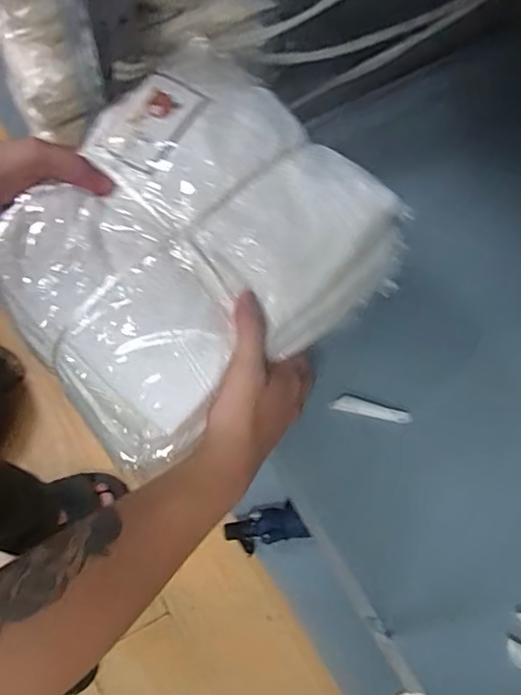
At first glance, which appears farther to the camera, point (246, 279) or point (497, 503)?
point (497, 503)

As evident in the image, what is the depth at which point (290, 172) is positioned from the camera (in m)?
0.482

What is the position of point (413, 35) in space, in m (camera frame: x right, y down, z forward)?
(0.174, -0.355, 0.780)

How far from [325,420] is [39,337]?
30.3cm

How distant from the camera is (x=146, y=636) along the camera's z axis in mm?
1074

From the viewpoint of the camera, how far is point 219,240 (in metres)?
0.460

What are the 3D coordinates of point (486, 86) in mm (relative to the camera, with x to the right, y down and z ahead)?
(274, -310, 814)

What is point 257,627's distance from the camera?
1.087 metres

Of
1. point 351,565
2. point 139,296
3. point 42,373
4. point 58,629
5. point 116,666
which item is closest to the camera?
point 58,629

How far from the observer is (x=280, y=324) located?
0.451 m

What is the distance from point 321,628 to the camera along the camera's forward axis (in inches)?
38.67

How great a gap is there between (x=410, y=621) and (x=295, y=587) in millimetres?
526

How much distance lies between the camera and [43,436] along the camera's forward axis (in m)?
1.259

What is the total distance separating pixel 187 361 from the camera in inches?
16.72

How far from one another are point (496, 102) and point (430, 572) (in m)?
0.589

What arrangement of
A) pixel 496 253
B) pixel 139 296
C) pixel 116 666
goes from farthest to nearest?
pixel 116 666, pixel 496 253, pixel 139 296

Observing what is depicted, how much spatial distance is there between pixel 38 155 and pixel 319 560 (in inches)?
31.36

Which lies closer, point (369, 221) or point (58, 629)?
point (58, 629)

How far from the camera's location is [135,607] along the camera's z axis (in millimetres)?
321

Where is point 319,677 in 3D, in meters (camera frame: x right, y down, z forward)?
(0.124, 0.674, 1.045)

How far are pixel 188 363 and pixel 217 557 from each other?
2.708 ft

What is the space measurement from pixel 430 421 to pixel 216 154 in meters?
0.334

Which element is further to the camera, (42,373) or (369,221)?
(42,373)
